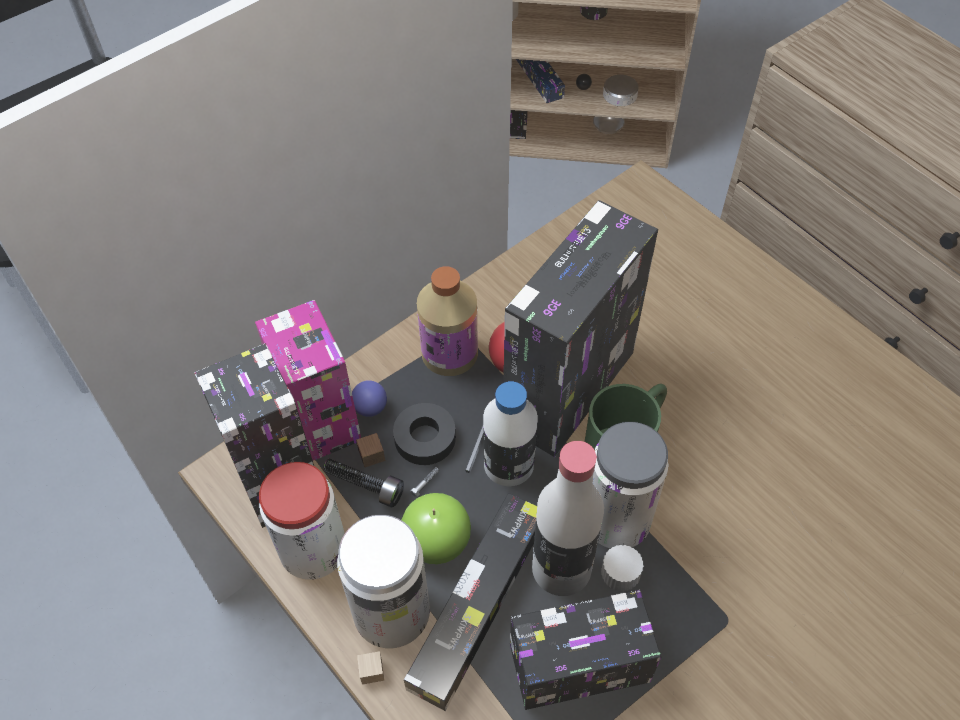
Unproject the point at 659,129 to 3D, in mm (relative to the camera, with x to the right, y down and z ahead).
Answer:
(473, -608, 2682)

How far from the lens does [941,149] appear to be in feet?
5.309

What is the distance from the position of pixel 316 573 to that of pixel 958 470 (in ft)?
2.248

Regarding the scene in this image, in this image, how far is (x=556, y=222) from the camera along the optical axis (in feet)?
4.241

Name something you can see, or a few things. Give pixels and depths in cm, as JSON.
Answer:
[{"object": "jar", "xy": [629, 481], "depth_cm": 91.8}, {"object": "block", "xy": [370, 668], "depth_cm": 95.2}]

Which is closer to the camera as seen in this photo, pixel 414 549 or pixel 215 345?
pixel 414 549

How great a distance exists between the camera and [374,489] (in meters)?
1.059

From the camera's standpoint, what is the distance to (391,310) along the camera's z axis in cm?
170.0

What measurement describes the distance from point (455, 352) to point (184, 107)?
40.9 cm

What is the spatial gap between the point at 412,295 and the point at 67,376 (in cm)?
98.3

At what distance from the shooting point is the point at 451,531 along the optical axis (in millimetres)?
987

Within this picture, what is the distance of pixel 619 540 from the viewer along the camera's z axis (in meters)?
1.014

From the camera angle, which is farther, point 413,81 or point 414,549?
point 413,81

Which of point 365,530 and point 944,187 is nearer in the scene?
point 365,530

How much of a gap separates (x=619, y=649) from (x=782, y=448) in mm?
330

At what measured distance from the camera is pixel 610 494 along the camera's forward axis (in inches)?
37.15

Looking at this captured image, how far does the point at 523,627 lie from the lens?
91.5 centimetres

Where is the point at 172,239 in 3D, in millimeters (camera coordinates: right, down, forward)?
(-379, -149, 1255)
